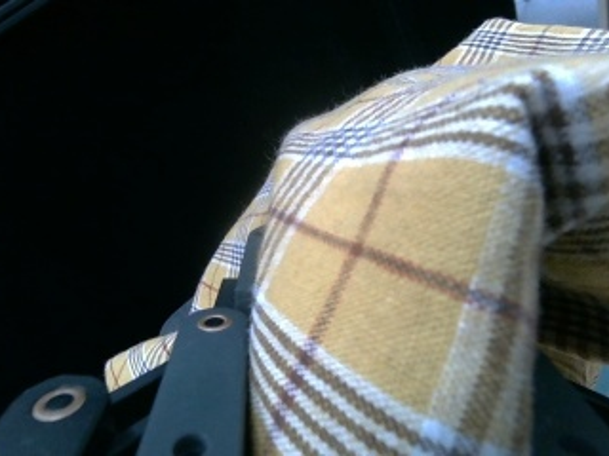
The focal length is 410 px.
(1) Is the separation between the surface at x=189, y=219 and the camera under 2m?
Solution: Yes.
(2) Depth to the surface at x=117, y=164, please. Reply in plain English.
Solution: The camera sees the surface at x=117, y=164 at a depth of 0.972m.
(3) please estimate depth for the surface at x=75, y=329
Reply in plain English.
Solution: The depth of the surface at x=75, y=329 is 1.041m.
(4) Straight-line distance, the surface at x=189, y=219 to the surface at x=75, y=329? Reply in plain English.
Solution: The estimated distance from the surface at x=75, y=329 to the surface at x=189, y=219 is 0.410m.
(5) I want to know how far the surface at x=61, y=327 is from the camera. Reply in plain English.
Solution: The distance from the camera to the surface at x=61, y=327 comes out to 1.023m.
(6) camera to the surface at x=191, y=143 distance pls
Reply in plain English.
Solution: The z-distance from the camera to the surface at x=191, y=143 is 1.049m.
